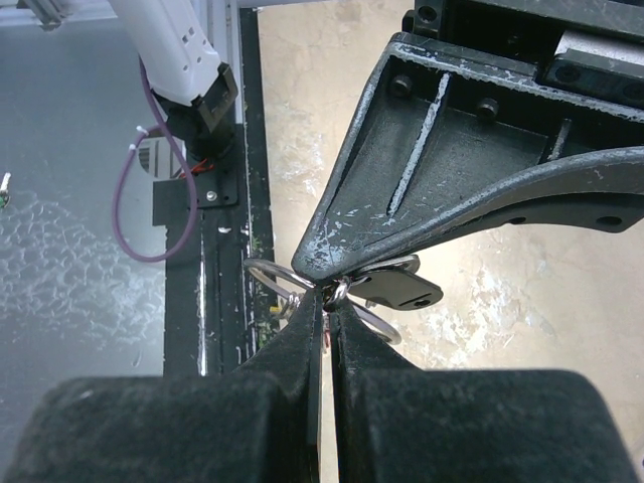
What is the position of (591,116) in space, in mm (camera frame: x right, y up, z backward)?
(76, 38, -113)

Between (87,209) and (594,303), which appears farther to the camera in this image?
(87,209)

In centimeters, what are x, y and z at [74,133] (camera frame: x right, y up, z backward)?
(-37.1, 16.6, -57.1)

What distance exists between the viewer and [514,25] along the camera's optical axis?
12.0cm

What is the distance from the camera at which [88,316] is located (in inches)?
19.28

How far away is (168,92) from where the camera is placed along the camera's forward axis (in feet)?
1.32

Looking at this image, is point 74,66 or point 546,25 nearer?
point 546,25

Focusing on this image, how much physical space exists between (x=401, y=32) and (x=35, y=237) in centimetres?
57.4

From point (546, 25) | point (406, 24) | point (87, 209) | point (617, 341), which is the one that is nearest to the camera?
point (546, 25)

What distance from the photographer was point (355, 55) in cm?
61.7

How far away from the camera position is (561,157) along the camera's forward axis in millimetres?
120

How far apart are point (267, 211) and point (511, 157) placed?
1.434 feet

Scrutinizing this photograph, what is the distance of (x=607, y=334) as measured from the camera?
0.48m

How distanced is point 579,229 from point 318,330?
55.0 cm

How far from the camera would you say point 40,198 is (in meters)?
0.54

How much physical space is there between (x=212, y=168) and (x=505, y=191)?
19.10 inches

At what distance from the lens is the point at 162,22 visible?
1.094 feet
